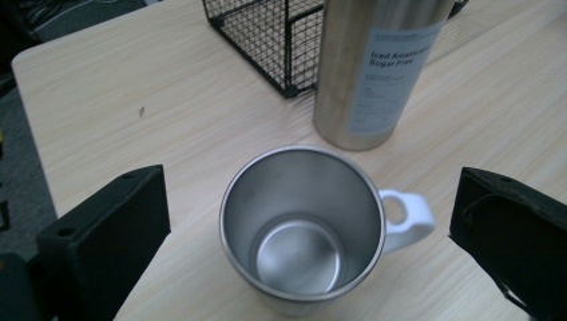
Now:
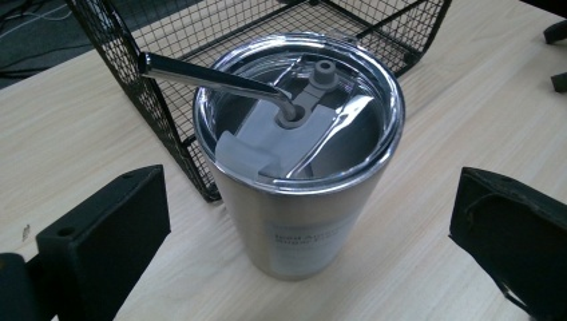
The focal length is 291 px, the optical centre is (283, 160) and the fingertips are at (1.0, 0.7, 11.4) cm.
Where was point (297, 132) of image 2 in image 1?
out of view
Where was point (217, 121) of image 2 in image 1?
out of view
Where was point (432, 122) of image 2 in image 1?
[471, 55]
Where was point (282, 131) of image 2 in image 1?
out of view
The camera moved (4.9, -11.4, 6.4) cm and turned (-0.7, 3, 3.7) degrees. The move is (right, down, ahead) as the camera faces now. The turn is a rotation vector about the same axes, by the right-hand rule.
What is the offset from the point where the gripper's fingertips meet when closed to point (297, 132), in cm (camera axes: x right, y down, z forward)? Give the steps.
Same point in image 1: out of view, so can't triangulate
Depth by eye ≈ 11.9 cm
Right of the camera = (x − centre x) × depth / focal length = (297 − 283) × 11.9 / 291 = 0.6 cm
Down from the camera = (y − centre y) × depth / focal length = (132 − 160) × 11.9 / 291 = -1.1 cm
Offset = (right, down, depth) − fingertips = (0.6, -1.1, 11.9) − (1.0, 0.7, 11.4) = (-0.4, -1.8, 0.5) cm
If I closed now, would that point be between the fingertips? maybe
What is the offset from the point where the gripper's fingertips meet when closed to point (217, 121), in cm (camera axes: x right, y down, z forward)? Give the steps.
Same point in image 1: out of view, so can't triangulate
Depth by eye ≈ 12.1 cm
Right of the camera = (x − centre x) × depth / focal length = (217 − 283) × 12.1 / 291 = -2.7 cm
Down from the camera = (y − centre y) × depth / focal length = (121 − 160) × 12.1 / 291 = -1.6 cm
Offset = (right, down, depth) − fingertips = (-2.7, -1.6, 12.1) − (1.0, 0.7, 11.4) = (-3.7, -2.3, 0.7) cm
If I closed now, would that point be between the fingertips? no
